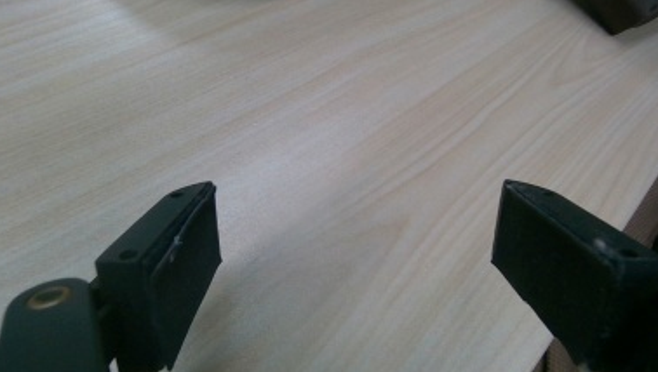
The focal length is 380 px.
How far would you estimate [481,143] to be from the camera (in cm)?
18.3

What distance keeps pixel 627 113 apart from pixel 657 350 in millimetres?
211

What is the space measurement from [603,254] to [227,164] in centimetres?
11.9

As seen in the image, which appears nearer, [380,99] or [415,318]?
[415,318]

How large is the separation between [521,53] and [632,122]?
75 millimetres

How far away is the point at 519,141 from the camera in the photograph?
19.0cm

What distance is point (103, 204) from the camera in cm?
12.8

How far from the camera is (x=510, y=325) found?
0.146 m

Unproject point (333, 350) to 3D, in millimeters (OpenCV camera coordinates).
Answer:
(1, 55, 126)

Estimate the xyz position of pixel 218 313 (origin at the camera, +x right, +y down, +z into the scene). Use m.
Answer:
(-0.036, 0.042, 0.122)

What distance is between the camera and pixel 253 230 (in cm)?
13.7

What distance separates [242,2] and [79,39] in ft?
0.247

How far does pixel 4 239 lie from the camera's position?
0.379 ft

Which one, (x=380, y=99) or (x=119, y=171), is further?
(x=380, y=99)

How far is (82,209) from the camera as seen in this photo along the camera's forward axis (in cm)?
12.5

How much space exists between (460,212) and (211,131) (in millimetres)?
109

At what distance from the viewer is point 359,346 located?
0.423 ft

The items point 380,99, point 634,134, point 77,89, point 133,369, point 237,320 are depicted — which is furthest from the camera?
point 634,134

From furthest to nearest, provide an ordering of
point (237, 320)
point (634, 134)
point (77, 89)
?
point (634, 134), point (77, 89), point (237, 320)

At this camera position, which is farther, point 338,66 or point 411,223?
point 338,66

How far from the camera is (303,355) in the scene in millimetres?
123

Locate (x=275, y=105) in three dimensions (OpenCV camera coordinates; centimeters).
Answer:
(-2.3, -3.5, 16.3)

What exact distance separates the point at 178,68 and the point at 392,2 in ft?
0.416
